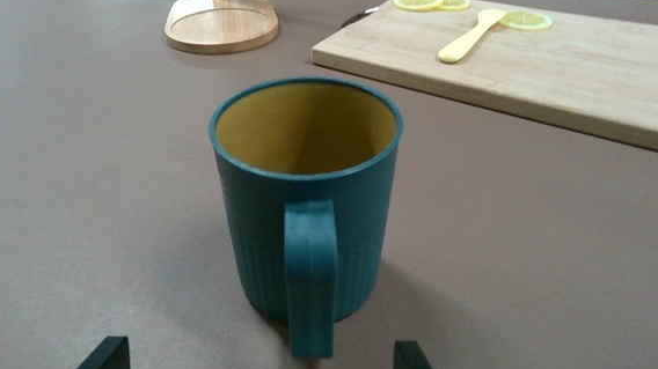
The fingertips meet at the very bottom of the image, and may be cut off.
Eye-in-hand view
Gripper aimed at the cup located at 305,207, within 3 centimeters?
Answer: No
